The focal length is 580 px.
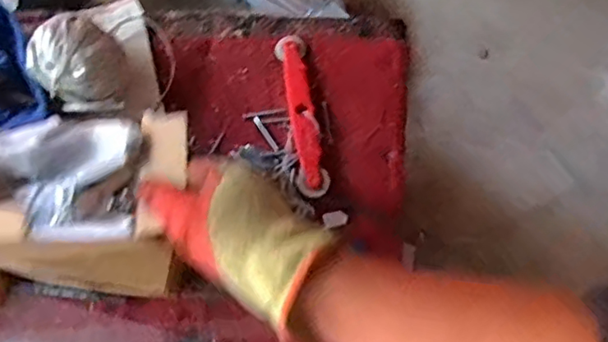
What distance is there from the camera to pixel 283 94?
65.5cm

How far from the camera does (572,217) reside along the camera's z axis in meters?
1.411

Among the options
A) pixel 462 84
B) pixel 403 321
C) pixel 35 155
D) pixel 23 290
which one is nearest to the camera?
pixel 403 321

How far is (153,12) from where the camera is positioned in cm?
155.6

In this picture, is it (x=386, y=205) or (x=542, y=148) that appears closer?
(x=386, y=205)

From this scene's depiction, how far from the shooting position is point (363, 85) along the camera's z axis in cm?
65.6

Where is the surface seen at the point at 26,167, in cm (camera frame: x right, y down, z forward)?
(-26.1, -0.3, 54.6)

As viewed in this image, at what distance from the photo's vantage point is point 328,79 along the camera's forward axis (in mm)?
664

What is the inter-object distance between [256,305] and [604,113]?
52.69 inches

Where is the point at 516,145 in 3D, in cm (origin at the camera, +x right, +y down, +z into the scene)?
(52.2, -6.2, 142.8)

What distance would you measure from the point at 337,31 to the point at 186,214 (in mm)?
335

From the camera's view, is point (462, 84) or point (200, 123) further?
point (462, 84)

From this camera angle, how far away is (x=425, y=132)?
1451mm

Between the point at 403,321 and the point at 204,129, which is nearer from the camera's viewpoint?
the point at 403,321

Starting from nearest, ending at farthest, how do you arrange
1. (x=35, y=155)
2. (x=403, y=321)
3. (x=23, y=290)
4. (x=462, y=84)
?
(x=403, y=321) < (x=35, y=155) < (x=23, y=290) < (x=462, y=84)

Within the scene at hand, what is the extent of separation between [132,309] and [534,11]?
1.473 m

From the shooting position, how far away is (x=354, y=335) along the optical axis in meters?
0.414

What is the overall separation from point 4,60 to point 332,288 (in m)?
0.480

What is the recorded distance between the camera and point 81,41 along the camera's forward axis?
614 millimetres

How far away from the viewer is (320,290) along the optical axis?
418mm

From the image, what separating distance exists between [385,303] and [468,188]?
43.33 inches

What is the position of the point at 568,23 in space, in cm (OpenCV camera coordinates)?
(75.5, -42.0, 165.4)

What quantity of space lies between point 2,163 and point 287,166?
0.915 feet
